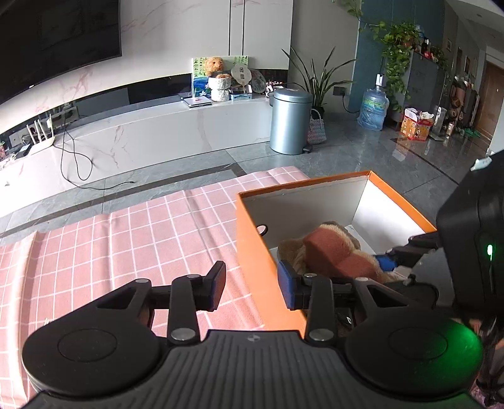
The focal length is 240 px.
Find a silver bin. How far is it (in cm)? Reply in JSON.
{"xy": [291, 121], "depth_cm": 134.4}
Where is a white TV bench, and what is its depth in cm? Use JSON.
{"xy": [142, 135], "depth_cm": 118.6}
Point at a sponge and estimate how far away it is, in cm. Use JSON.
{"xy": [334, 252], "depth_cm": 22.4}
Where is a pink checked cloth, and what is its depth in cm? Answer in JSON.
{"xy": [126, 239], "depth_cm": 34.8}
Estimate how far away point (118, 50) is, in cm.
92.0
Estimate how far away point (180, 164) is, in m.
1.351
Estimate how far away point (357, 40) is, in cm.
162.7
